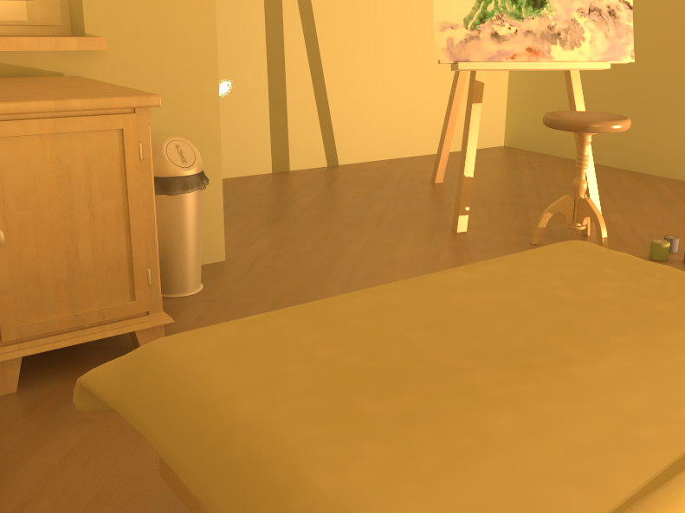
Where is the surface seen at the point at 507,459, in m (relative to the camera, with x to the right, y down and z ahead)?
(0.19, 0.24, 0.90)

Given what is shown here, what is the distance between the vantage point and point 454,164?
4.97m

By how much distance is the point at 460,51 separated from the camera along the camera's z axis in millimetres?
3263

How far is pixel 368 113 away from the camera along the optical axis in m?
4.94

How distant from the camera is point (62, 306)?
1.98 m

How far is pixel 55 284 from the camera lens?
6.43ft

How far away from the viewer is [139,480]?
5.27ft

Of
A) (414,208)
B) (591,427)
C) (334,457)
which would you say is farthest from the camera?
(414,208)

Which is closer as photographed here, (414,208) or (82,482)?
(82,482)

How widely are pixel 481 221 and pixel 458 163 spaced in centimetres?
147

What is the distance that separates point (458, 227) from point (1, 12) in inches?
77.3

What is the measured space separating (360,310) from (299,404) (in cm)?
35

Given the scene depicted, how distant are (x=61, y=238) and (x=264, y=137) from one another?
107 inches

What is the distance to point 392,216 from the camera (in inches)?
145

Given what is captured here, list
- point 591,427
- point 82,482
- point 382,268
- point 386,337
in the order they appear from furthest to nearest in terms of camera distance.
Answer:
1. point 382,268
2. point 82,482
3. point 386,337
4. point 591,427

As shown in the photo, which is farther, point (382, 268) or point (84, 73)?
point (382, 268)

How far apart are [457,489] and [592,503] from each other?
15 centimetres

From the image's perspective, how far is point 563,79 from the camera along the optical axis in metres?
5.17

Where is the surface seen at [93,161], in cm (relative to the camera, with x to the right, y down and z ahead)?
(-61, -24, 193)

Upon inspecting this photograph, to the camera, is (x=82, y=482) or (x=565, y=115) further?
(x=565, y=115)

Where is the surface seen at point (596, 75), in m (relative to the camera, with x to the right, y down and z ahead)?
(1.67, -1.19, 4.95)

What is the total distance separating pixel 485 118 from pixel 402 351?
461cm

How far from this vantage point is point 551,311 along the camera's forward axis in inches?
53.4
